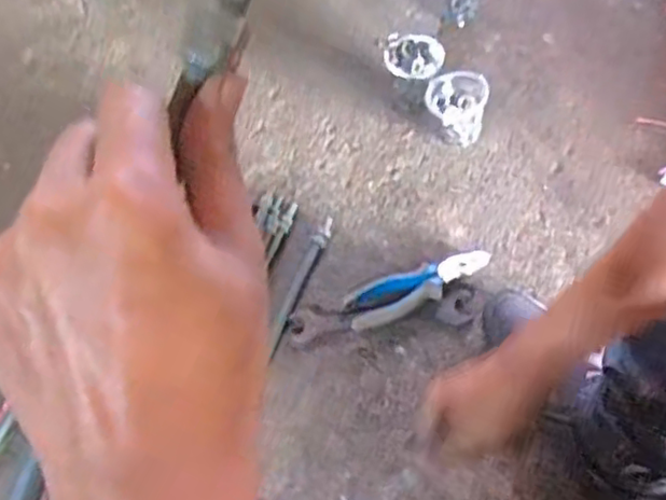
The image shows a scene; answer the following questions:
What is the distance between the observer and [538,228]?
2.741 feet

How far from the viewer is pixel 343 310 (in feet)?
2.581

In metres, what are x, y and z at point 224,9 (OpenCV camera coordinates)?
(-0.033, -0.074, 0.210)

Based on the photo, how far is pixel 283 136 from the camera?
934 mm

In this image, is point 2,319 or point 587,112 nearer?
point 2,319

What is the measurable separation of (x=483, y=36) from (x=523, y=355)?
679 millimetres

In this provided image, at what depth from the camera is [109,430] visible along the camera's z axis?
0.588 feet

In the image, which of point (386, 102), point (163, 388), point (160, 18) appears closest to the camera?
point (163, 388)

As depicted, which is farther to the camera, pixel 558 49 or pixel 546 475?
pixel 558 49

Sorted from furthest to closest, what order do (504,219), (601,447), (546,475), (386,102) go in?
(386,102), (504,219), (546,475), (601,447)

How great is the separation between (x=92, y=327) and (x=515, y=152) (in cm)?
78.8

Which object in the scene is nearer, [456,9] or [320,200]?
[320,200]

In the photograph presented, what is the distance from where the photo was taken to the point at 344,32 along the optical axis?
1.023 metres

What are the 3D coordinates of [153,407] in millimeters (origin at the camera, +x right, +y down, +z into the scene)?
(-47, 42, 181)

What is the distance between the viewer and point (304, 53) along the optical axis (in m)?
0.996

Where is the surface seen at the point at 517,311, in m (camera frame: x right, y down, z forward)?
(0.199, 0.067, 0.737)

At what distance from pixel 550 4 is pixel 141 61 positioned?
0.623m

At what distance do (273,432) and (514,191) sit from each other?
419 mm

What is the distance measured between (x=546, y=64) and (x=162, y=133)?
2.910 feet

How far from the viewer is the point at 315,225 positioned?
2.758ft

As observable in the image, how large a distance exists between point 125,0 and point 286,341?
2.168 ft

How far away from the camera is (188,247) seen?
0.186 meters

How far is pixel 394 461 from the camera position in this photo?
0.711 m
